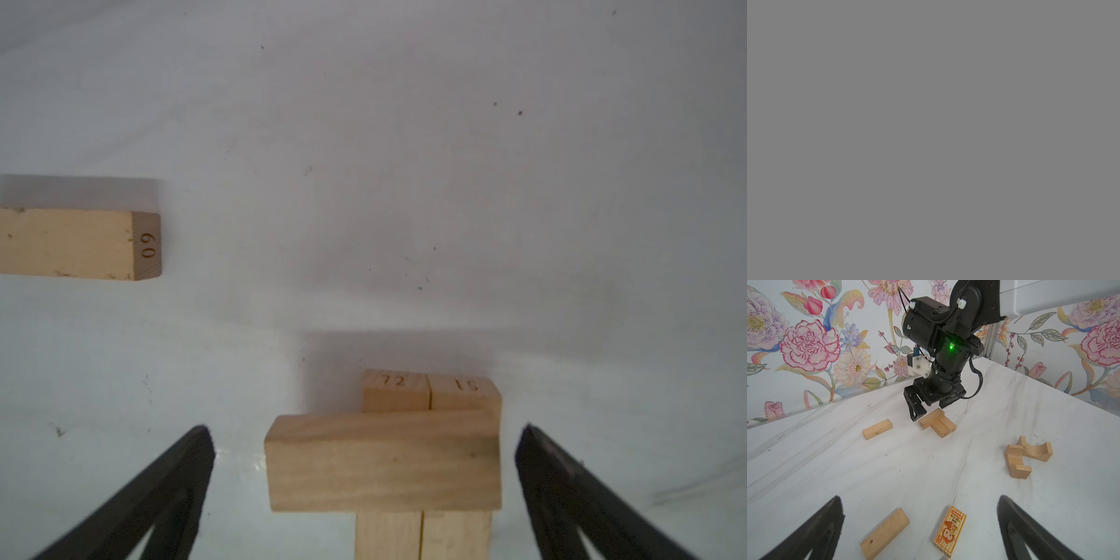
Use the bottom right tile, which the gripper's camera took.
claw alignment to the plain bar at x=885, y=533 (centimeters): left: 5, down: 18
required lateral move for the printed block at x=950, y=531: right
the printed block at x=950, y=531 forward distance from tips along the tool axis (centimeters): 8
